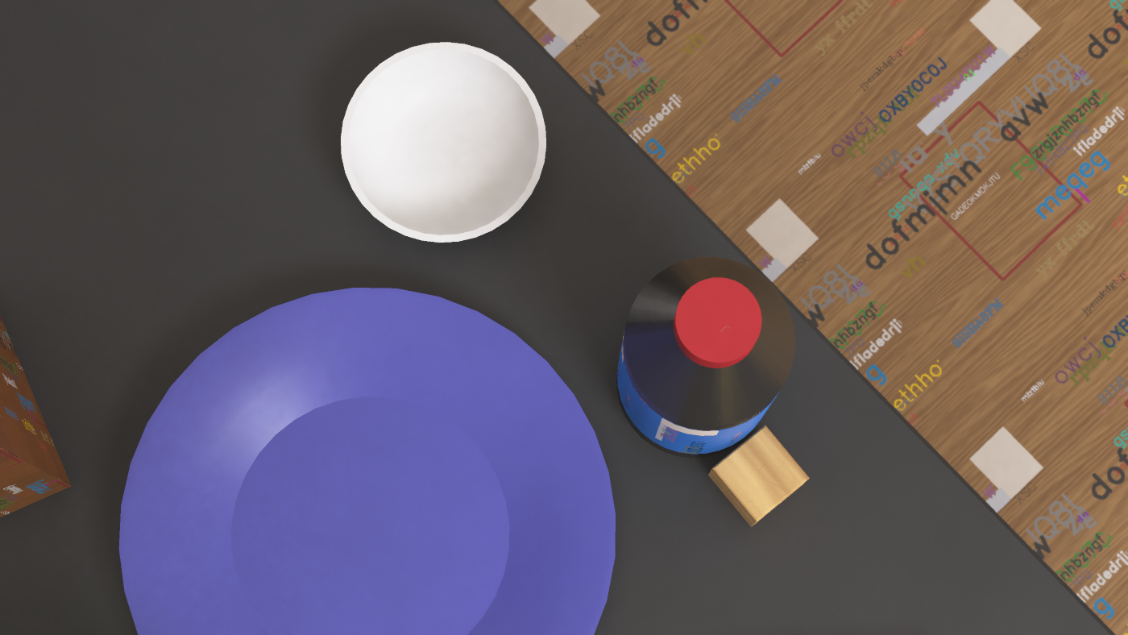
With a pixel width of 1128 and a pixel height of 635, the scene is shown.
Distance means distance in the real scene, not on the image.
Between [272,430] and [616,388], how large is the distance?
0.460 feet

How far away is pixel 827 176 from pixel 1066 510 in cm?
31.1

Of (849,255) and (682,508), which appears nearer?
(682,508)

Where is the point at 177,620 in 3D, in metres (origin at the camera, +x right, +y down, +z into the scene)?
(-0.152, 0.119, 0.981)

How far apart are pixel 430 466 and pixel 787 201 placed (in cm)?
95.1

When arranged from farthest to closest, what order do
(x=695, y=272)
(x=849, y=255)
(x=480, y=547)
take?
(x=849, y=255) > (x=480, y=547) > (x=695, y=272)

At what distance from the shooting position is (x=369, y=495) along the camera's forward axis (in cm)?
100.0

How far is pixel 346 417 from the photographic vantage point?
3.299 feet

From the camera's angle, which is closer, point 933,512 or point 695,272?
point 695,272

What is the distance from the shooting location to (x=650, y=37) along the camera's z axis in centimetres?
193.5

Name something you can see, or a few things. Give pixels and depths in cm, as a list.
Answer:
- bottle [703, 356]: 86.1 cm
- block [758, 475]: 98.0 cm

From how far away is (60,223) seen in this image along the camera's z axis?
1.022 m

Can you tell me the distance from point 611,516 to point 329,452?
0.384 feet

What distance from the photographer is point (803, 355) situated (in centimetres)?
101.5

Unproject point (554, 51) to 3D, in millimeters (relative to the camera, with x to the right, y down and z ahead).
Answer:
(-7, -206, 1933)

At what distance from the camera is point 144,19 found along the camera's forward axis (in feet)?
3.401

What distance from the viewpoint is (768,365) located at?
89.3cm

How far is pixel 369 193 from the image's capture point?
1.006m
